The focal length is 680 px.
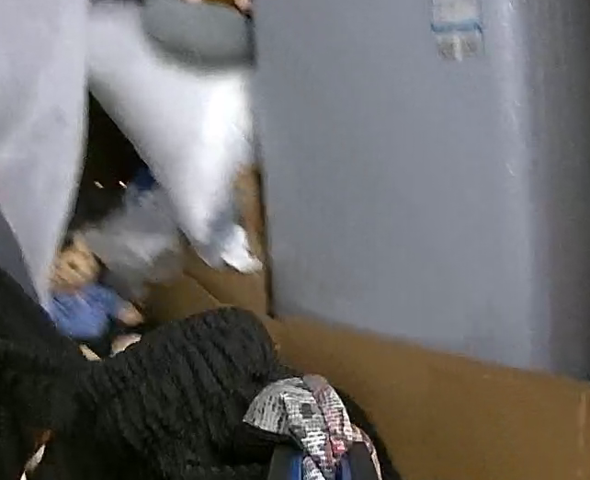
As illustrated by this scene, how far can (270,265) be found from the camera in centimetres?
110.3

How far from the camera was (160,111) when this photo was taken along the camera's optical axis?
1.082 metres

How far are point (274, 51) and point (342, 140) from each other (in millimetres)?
186

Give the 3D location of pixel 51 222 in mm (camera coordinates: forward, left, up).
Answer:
(1131, 420, 34)

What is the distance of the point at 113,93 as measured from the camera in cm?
113.8

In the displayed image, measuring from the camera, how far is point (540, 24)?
77.0 centimetres

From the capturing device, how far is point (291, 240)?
1.054 metres

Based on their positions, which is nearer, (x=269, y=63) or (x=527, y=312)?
(x=527, y=312)

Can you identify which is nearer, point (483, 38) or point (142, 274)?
point (483, 38)

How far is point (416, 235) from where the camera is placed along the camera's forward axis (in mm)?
878

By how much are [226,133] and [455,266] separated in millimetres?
429

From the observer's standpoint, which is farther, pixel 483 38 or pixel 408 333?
pixel 408 333

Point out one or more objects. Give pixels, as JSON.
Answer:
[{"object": "garment", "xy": [187, 401]}]

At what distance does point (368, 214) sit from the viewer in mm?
932

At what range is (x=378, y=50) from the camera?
0.861 meters

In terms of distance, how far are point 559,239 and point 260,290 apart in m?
0.478

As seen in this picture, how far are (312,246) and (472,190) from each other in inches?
11.56

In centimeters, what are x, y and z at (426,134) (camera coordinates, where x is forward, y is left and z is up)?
(83.9, -16.4, 13.3)
